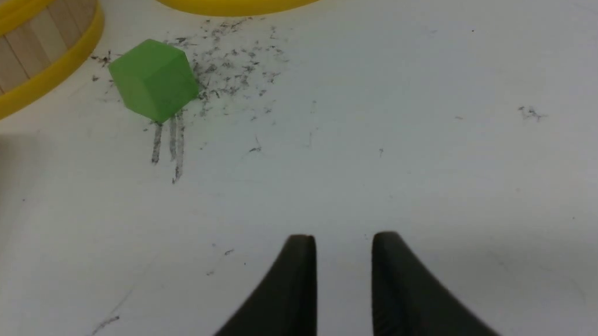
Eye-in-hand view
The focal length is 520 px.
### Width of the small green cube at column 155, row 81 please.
Around 51 millimetres

